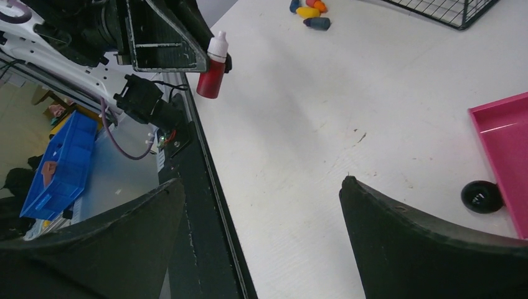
The gripper tips — how far from the round black knob? [mm] Reply in plain English.
Estimated at 215mm.

Right or left: which way to slide the gripper toward the ribbed white cap? Reply in plain English.
Left, judging by the image.

Robot, how far forward along the approach axis is the ribbed white cap from your fingertips? [mm] Reply in plain English.
Approximately 132mm.

